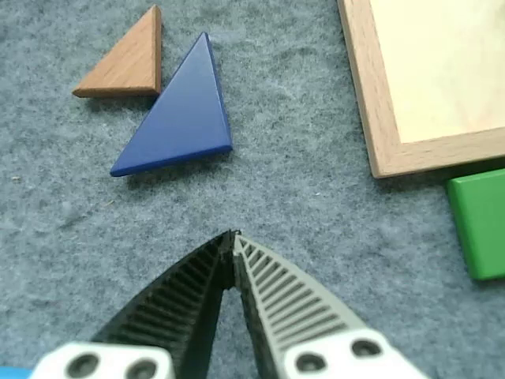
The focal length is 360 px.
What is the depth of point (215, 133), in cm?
13.2
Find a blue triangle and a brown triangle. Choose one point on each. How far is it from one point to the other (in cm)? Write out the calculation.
Blue triangle: at (185, 126), depth ≈ 13.3 cm
Brown triangle: at (129, 71), depth ≈ 13.7 cm
Offset in the image plane ≈ 3.1 cm
Depth offset = 13.7 - 13.3 = 0.4 cm
Distance = √(offset in the image plane² + depth offset²) = √(3.1² + 0.4²) = 3.1 cm
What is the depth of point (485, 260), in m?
0.12
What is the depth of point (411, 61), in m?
0.13
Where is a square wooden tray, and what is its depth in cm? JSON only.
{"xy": [427, 58], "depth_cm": 13.1}
